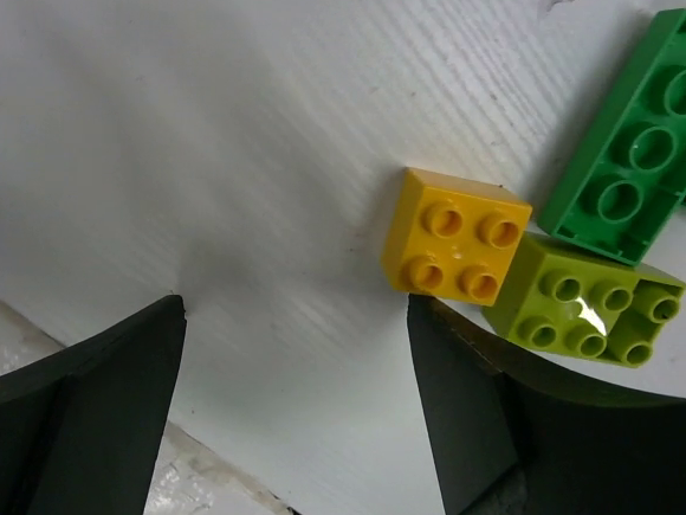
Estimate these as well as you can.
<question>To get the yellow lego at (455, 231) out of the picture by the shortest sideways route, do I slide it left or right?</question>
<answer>Right.</answer>
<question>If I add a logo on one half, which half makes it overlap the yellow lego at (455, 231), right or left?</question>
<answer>Right.</answer>
